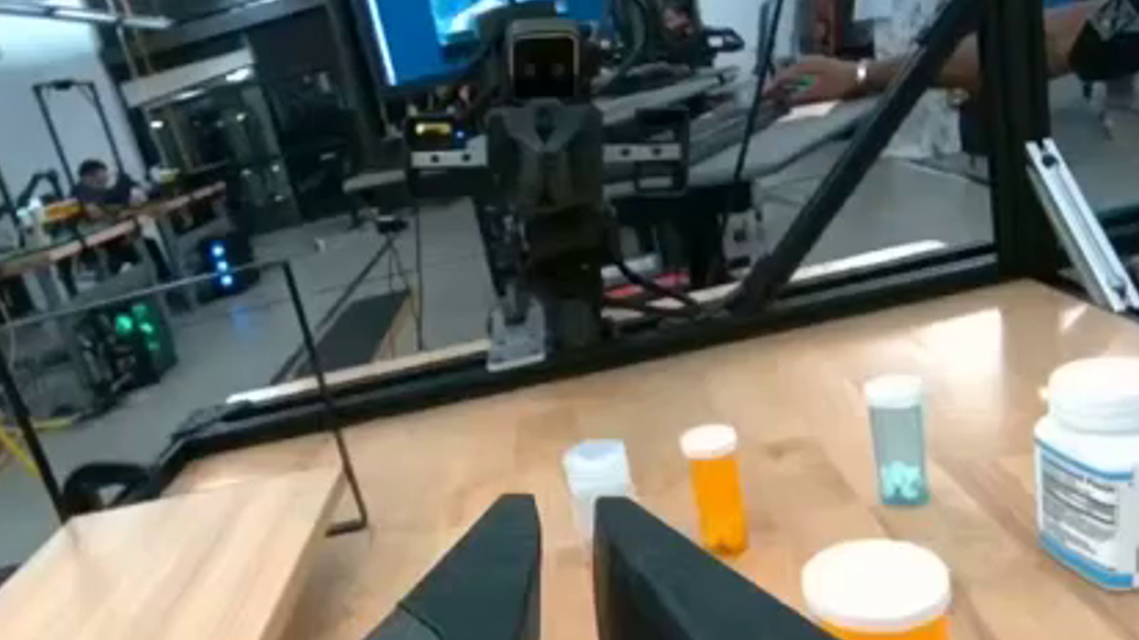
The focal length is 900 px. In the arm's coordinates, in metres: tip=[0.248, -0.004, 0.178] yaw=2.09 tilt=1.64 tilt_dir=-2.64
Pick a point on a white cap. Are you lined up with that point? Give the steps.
White cap: pixel (875, 586)
Where the gripper would land, going straight down: below the image
Offset right in the image ≈ 0.091 m
Offset up in the image ≈ 0.155 m
Image right, in the arm's axes = (cos(yaw), sin(yaw)) = (cos(2.09), sin(2.09)) = (-0.496, 0.868)
Image up, in the arm's axes = (-sin(yaw), cos(yaw)) = (-0.868, -0.496)
Move = offset right × image right + offset up × image up = 0.091 × (-0.496, 0.868) + 0.155 × (-0.868, -0.496) = (-0.180, 0.002) m
New position = tip + move = (0.248, -0.004) + (-0.180, 0.002) = (0.068, -0.002) m
Distance to move = √((-0.180)² + 0.002²) = 0.180 m
Lined up (within 0.02 m)? 0.180 ≥ 0.02, so no
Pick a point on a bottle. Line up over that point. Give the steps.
Bottle: pixel (1110, 440)
Where the gripper would land, going straight down: below the image
Offset right in the image ≈ 0.209 m
Offset up in the image ≈ 0.218 m
Image right, in the arm's axes = (cos(yaw), sin(yaw)) = (cos(2.09), sin(2.09)) = (-0.496, 0.868)
Image up, in the arm's axes = (-sin(yaw), cos(yaw)) = (-0.868, -0.496)
Move = offset right × image right + offset up × image up = 0.209 × (-0.496, 0.868) + 0.218 × (-0.868, -0.496) = (-0.293, 0.073) m
New position = tip + move = (0.248, -0.004) + (-0.293, 0.073) = (-0.045, 0.069) m
Distance to move = √((-0.293)² + 0.073²) = 0.302 m
Lined up already (within 0.02 m)? 0.302 ≥ 0.02, so no
